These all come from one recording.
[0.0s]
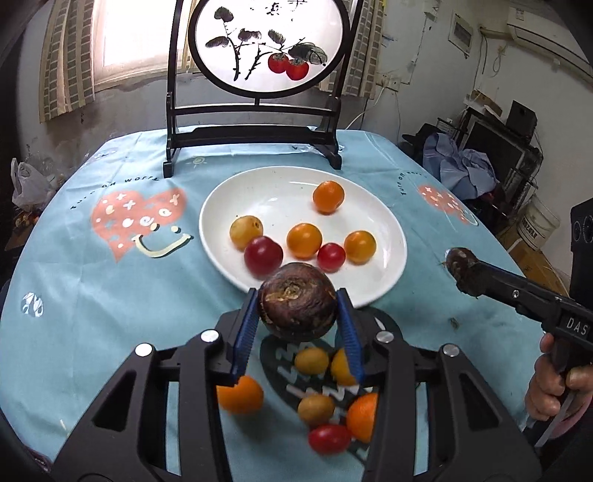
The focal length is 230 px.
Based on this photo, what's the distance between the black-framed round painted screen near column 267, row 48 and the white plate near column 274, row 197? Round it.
It comes to 29 centimetres.
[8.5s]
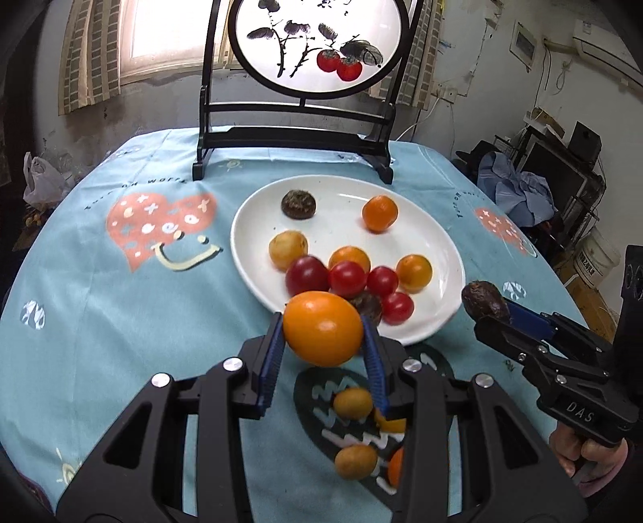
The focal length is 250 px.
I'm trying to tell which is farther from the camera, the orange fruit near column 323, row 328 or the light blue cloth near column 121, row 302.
The light blue cloth sits farther back.
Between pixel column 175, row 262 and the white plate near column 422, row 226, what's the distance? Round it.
They're about 30 centimetres apart.
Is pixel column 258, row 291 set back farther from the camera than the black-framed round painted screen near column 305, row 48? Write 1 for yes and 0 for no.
0
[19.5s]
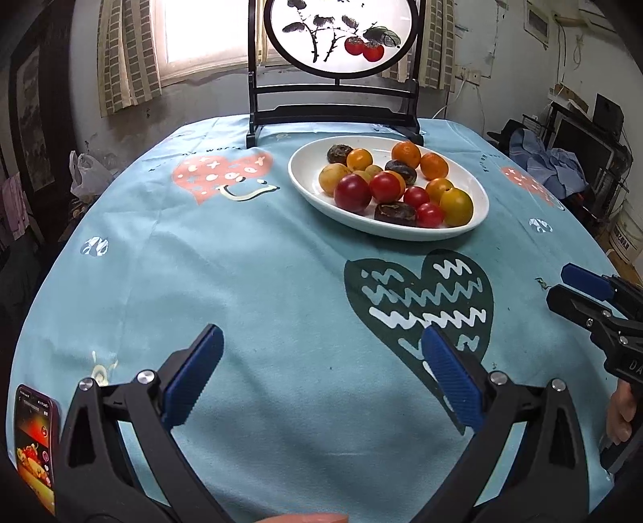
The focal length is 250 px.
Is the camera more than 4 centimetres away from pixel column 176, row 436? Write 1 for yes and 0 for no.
1
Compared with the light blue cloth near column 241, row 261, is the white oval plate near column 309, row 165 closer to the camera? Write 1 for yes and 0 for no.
0
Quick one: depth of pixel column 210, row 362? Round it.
Around 9 centimetres.
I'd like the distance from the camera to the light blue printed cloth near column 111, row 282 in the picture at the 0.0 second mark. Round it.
It's 18 centimetres away.
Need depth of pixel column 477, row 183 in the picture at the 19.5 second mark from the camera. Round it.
It's roughly 28 centimetres from the lens.
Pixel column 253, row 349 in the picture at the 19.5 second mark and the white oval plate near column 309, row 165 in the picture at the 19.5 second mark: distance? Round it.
~25 centimetres
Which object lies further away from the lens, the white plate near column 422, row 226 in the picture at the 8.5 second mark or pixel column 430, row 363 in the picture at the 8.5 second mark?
I'd go with the white plate near column 422, row 226 in the picture at the 8.5 second mark.
